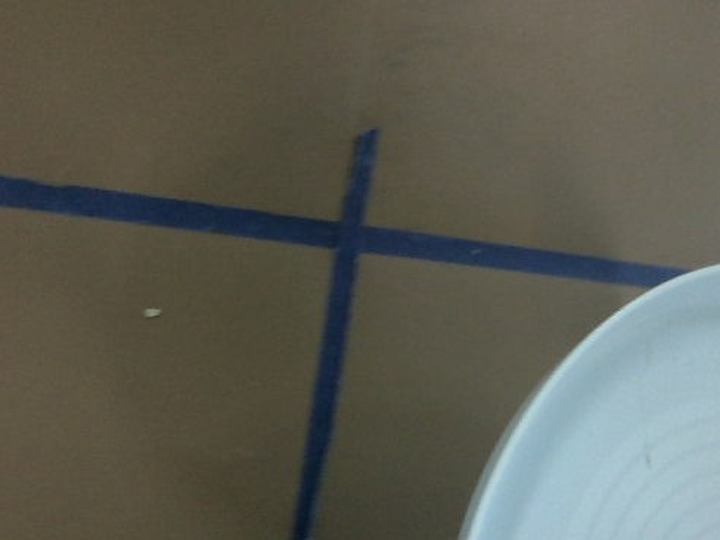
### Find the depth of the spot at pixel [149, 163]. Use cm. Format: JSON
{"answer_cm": 23.7}

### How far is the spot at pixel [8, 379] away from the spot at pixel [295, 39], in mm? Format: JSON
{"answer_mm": 150}

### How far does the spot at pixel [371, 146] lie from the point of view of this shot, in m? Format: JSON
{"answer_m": 0.256}

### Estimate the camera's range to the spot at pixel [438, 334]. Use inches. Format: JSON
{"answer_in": 10.4}

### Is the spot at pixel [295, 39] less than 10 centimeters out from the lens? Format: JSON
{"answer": false}

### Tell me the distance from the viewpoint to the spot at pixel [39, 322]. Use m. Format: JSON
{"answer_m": 0.229}

